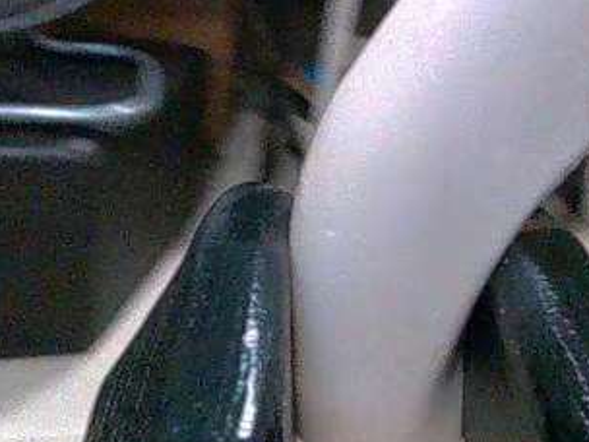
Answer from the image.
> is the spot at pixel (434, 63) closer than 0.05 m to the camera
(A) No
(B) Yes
A
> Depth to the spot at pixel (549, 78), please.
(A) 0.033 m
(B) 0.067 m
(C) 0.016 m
B
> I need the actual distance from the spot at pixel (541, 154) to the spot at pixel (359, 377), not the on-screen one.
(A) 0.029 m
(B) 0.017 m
A
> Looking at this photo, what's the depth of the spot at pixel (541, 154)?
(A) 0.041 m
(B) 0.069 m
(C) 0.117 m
B
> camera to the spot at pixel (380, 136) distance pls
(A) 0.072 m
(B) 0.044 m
A
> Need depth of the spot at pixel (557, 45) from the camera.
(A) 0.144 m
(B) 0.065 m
B
